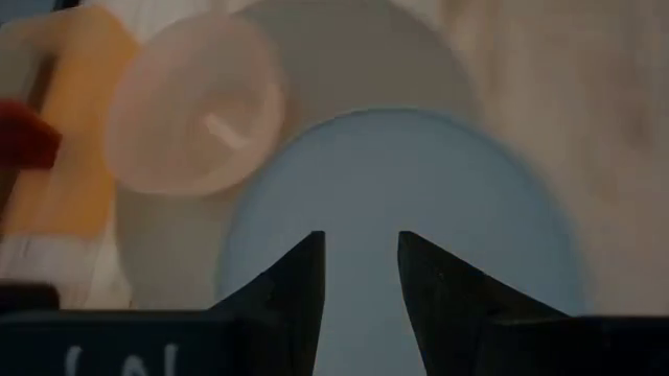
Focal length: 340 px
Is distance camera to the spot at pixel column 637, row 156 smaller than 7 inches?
No.

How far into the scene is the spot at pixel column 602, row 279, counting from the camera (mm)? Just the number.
221

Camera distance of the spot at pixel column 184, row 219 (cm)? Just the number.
32

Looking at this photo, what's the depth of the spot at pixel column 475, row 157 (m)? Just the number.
0.26

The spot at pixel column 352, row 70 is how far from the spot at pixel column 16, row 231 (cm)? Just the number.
41

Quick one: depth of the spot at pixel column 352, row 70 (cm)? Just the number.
32

